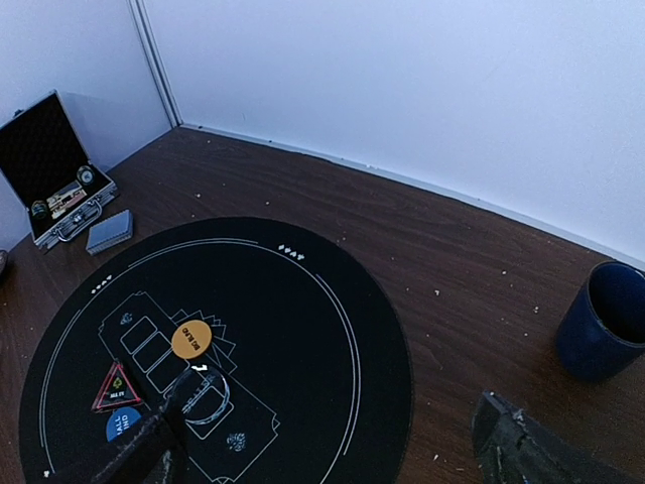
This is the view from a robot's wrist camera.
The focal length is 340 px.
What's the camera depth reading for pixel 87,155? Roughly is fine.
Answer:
27 inches
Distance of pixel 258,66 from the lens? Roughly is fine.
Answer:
22 inches
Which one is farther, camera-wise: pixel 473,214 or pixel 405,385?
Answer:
pixel 473,214
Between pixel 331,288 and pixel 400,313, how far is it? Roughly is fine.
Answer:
3 inches
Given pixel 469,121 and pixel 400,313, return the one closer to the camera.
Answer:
pixel 400,313
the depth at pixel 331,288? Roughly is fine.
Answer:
15 inches
